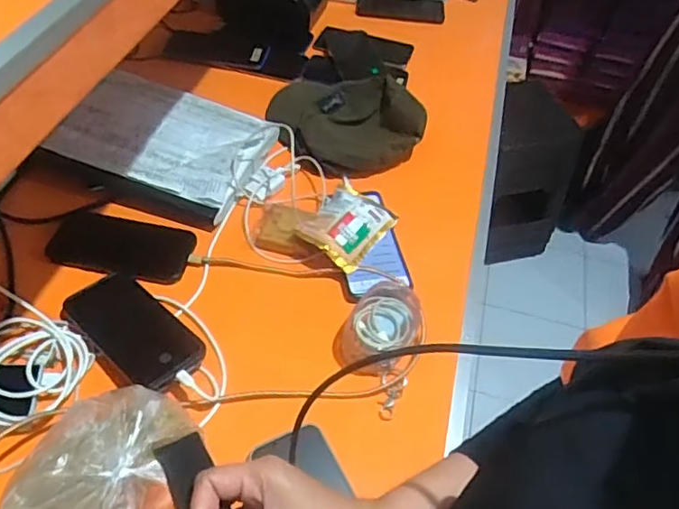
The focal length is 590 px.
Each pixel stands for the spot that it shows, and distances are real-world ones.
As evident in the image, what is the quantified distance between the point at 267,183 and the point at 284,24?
1.503ft

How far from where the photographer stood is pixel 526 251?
1939mm

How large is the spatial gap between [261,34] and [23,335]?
737 mm

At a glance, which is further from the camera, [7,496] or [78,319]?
[78,319]

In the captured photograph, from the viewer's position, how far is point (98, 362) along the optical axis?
0.611m

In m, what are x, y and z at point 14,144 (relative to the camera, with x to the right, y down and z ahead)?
(-0.204, -0.069, 0.370)

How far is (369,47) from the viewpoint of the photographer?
3.771 feet

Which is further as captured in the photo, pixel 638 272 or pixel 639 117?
pixel 638 272

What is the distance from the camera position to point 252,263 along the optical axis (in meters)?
0.721

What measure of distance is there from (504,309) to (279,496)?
1.516m

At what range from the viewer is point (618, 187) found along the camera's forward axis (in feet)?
6.083

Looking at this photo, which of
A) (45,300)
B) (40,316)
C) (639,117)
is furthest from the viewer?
(639,117)

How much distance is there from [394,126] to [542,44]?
144.5cm

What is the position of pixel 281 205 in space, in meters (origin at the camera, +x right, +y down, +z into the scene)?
(-0.074, -0.062, 0.751)

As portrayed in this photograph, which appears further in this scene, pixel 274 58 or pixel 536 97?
pixel 536 97

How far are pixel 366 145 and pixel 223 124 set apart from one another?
20.3 centimetres

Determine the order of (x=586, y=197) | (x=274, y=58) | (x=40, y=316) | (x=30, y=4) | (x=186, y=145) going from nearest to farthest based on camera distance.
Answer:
(x=30, y=4)
(x=40, y=316)
(x=186, y=145)
(x=274, y=58)
(x=586, y=197)

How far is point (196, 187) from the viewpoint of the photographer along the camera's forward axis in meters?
0.756

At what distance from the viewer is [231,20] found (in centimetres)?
108.9

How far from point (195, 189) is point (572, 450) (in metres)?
0.589

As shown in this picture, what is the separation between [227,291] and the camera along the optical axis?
0.692 m

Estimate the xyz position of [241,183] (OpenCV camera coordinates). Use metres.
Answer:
(-0.131, -0.095, 0.792)

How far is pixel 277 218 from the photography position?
2.432ft
